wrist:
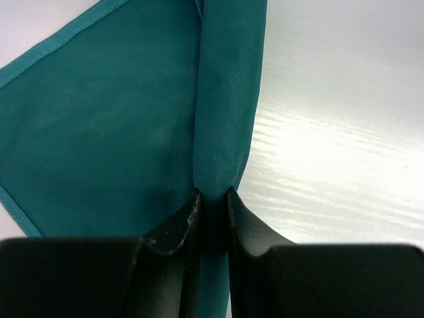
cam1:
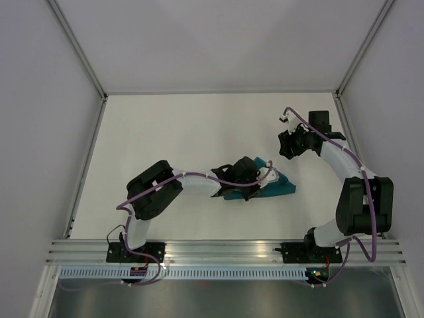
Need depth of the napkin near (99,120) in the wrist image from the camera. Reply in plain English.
I'd say 15.3 cm.
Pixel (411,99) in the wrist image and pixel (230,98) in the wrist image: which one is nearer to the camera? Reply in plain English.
It looks like pixel (230,98) in the wrist image is nearer.
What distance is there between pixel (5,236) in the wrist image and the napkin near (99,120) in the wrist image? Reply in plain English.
About 8.8 cm apart.
